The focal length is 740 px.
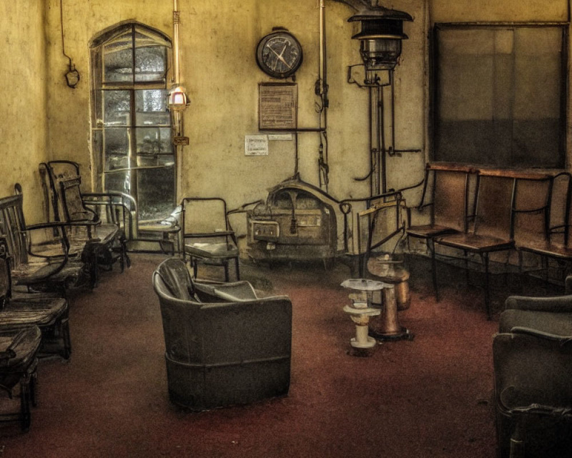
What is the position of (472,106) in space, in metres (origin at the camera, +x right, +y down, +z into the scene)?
(1.96, -1.29, 7.80)

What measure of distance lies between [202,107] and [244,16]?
1118 millimetres

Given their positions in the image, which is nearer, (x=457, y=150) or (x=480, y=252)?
(x=480, y=252)

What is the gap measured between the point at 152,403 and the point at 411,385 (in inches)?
66.1

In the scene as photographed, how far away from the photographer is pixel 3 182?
669 centimetres

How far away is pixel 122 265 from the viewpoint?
323 inches

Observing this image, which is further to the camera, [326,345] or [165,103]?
[165,103]

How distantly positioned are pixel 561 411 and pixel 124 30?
687 centimetres

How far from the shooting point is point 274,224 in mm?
7832

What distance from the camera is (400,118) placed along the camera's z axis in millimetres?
8234

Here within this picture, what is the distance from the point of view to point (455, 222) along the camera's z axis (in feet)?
25.2

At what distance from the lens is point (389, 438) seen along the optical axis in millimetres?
4078

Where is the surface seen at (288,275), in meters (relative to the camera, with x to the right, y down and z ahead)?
(0.02, 0.51, 8.19)

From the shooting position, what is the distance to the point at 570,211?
6922mm

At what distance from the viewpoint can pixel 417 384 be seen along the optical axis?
4902 millimetres

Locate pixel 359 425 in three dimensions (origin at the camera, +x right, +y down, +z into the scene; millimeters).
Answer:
(421, 1123, 4262)

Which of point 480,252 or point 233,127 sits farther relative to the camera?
point 233,127

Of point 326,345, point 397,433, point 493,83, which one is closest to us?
point 397,433

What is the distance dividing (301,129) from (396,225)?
1.52 metres

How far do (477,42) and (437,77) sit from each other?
0.56 m

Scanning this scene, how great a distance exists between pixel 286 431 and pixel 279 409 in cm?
33

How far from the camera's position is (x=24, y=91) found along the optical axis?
752 centimetres

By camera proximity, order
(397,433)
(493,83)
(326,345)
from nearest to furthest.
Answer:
(397,433)
(326,345)
(493,83)
